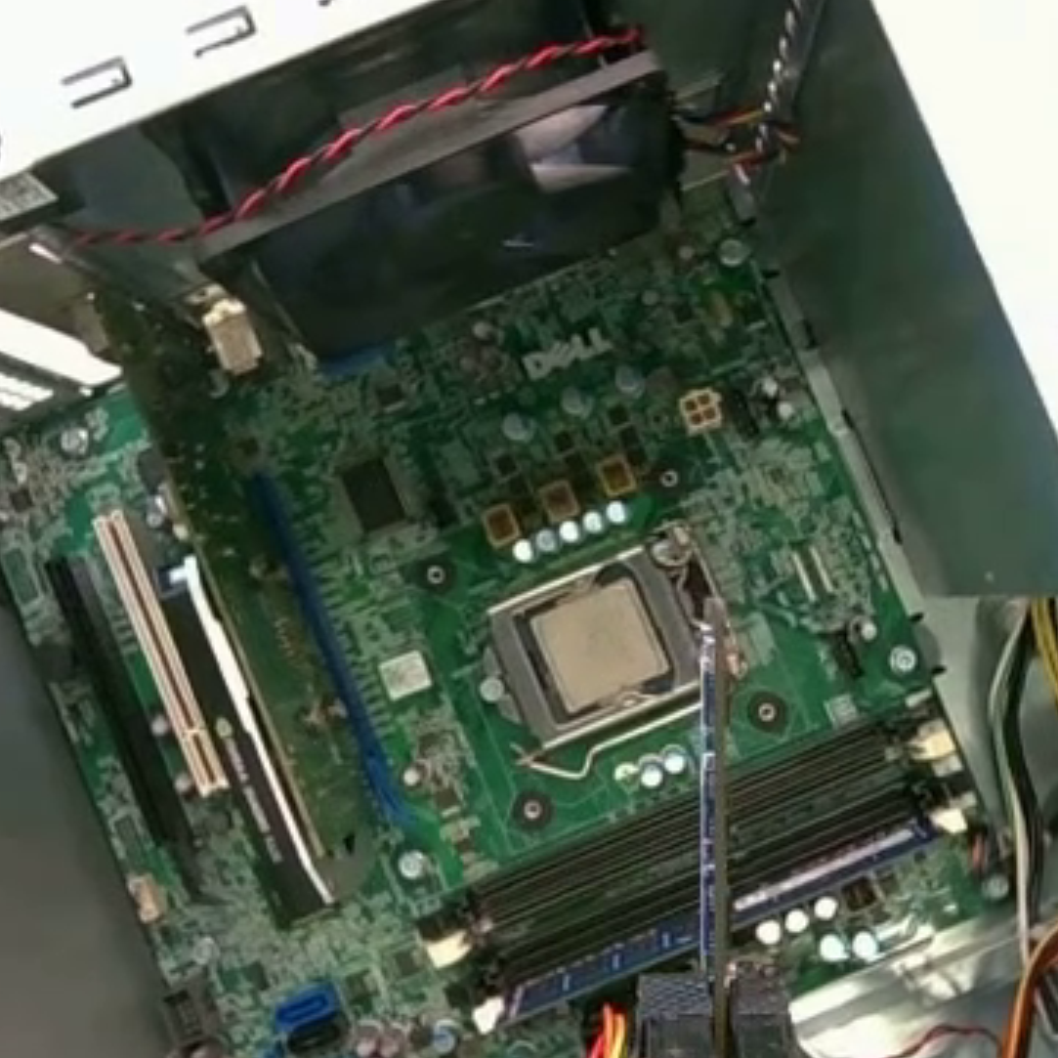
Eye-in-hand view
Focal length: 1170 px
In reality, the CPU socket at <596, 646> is 5.5 centimetres wide.
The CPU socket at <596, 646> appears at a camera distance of 33.9 centimetres.
